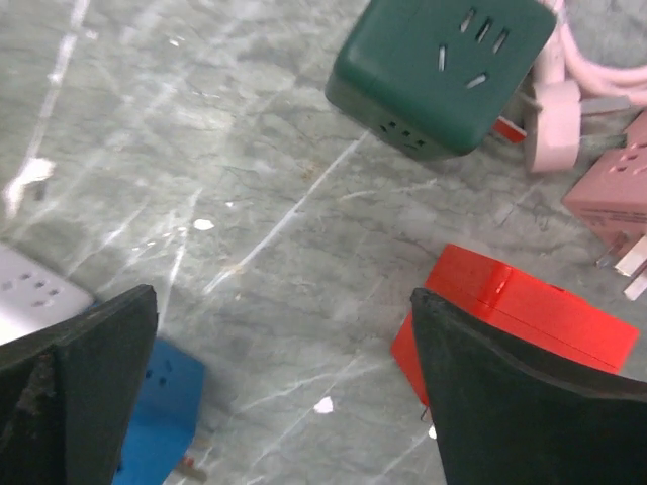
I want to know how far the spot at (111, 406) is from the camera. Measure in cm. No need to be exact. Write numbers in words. Eleven centimetres.
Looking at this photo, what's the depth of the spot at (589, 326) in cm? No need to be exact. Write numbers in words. Sixteen centimetres.
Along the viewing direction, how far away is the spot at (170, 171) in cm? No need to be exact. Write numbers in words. Twenty centimetres.
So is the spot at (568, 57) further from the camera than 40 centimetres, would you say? Nope.
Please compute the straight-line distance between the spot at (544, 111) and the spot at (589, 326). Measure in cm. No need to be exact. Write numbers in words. Eight centimetres.
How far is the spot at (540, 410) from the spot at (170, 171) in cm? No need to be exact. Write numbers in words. Seventeen centimetres.
